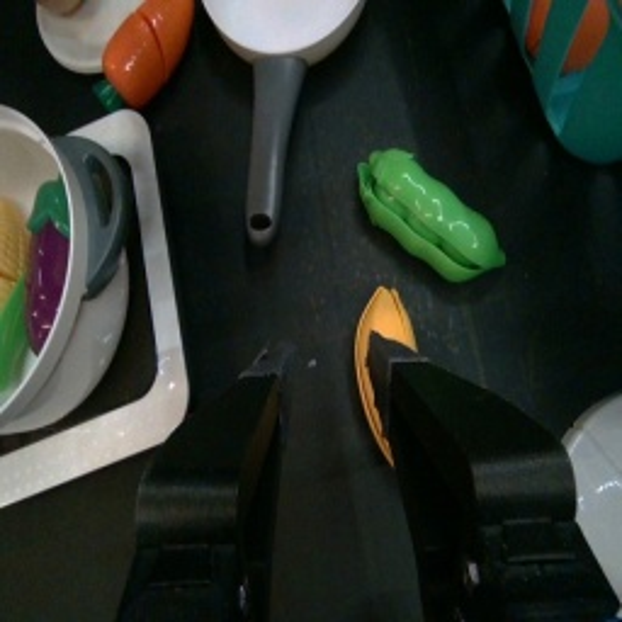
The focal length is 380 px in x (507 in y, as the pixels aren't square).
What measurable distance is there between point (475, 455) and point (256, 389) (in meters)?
0.056

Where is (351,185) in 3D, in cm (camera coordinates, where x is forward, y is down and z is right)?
(23.0, -5.6, 2.3)

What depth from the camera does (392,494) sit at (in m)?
0.198

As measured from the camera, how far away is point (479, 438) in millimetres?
78

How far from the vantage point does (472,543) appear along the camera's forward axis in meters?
0.074

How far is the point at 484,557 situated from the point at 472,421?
2.1 centimetres

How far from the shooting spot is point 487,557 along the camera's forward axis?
0.224 feet

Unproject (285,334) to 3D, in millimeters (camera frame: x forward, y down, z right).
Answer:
(219, 11, -16)

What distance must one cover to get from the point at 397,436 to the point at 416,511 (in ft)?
0.060

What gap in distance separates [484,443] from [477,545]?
1.4cm

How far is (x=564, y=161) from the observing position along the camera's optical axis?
0.718 feet

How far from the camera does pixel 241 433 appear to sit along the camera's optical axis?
0.084 meters

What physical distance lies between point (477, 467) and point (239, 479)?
4.5cm

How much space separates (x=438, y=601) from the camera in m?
0.097

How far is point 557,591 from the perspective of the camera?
2.50 inches

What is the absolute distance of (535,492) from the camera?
7.1cm

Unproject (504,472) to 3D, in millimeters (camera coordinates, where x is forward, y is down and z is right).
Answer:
(71, 23, 36)
